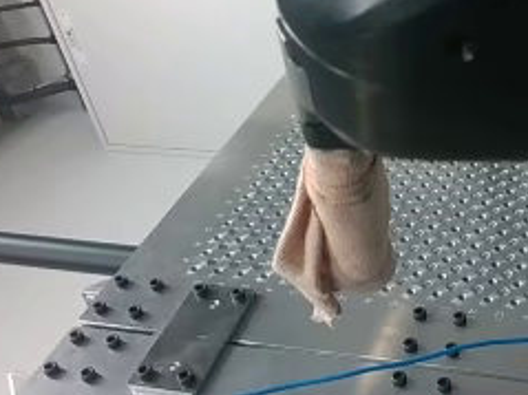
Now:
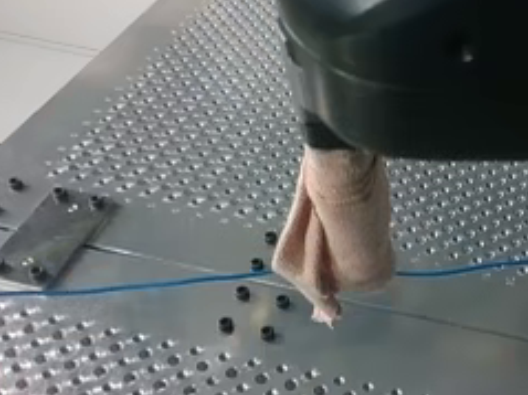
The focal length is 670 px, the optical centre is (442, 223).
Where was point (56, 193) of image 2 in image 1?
[197, 289]
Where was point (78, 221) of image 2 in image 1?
[221, 317]
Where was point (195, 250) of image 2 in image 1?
[343, 336]
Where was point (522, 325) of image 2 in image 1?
out of view
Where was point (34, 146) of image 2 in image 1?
[171, 245]
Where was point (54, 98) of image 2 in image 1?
[186, 195]
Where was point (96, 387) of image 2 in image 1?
out of view
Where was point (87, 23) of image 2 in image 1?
[203, 127]
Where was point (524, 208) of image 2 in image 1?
out of view
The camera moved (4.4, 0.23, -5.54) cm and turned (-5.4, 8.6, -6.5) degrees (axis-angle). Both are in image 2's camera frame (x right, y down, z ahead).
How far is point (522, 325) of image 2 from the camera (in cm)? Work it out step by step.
Match in image 1: out of view, so can't triangulate
Depth ≈ 51.3 cm
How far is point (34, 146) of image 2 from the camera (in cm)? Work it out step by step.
Match in image 1: (171, 245)
Lens distortion: small
Corrected for the turn = (171, 245) rotated by (5.4, -8.6, 6.5) degrees = (47, 142)
Parallax in x = 47 − 34 = 13 px
Pixels from centre = 47 − 442 = -395 px
Depth = (focal length × move right − pixels from centre × move ahead) ÷ parallax = (670 × 4.4 − (-395) × (-5.54)) ÷ 13 = (2948 − 2188.3) ÷ 13 = 759.7 ÷ 13 = 58.4 cm
